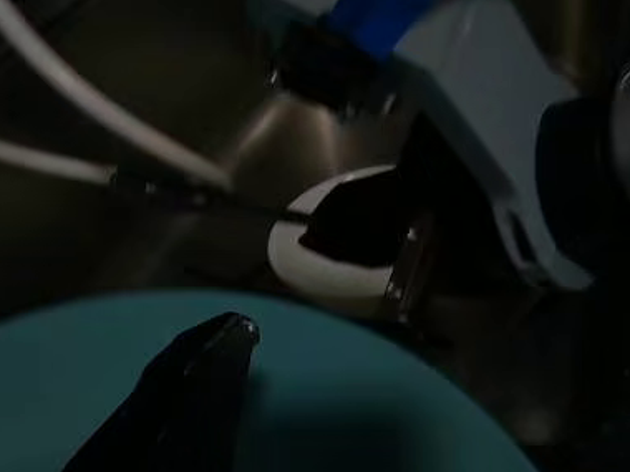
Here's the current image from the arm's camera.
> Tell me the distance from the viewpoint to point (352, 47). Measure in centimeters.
13.8 centimeters.
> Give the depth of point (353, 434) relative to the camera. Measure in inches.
5.7 inches.
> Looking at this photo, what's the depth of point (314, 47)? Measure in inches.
5.6 inches.
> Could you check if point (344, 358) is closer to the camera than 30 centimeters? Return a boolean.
True
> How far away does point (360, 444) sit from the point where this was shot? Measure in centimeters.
14.3 centimeters.
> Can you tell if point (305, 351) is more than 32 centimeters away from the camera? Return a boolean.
False
